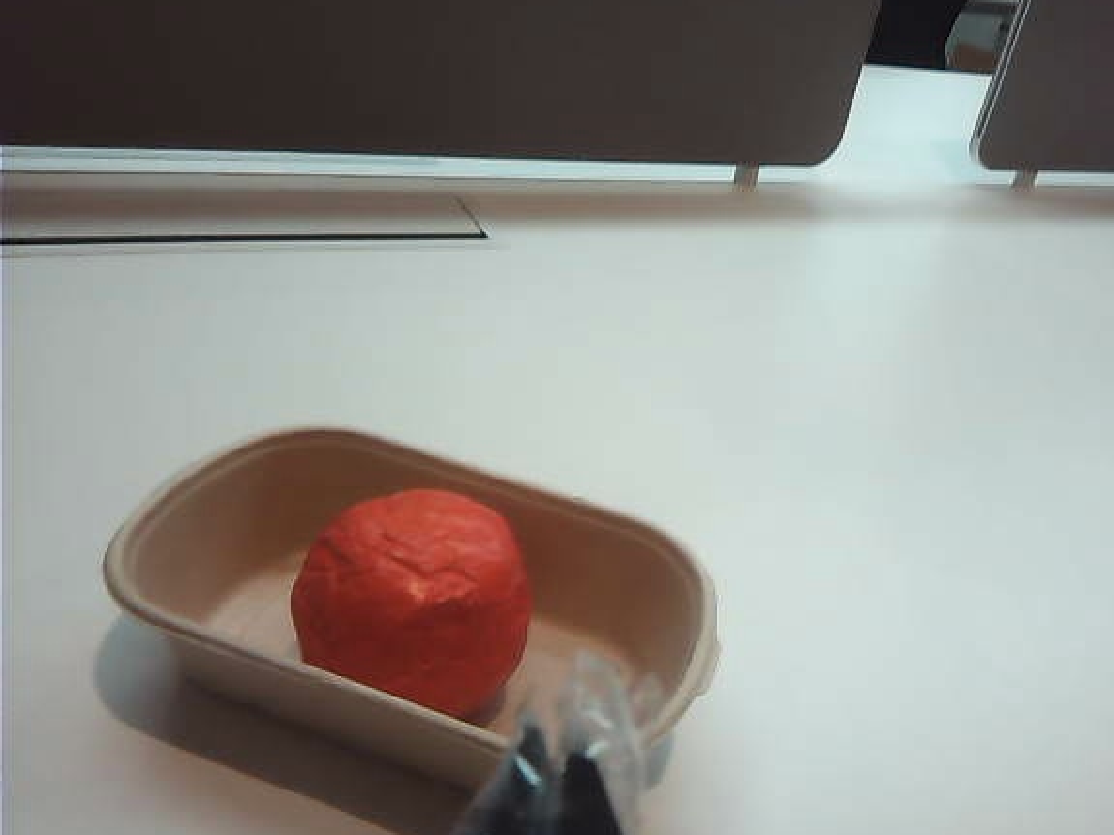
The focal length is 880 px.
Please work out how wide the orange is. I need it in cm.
7.2 centimeters
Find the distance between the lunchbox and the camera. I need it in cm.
27.6 centimeters
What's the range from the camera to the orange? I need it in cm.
25.1 centimeters
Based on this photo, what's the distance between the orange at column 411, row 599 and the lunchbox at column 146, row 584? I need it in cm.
9.2 centimeters
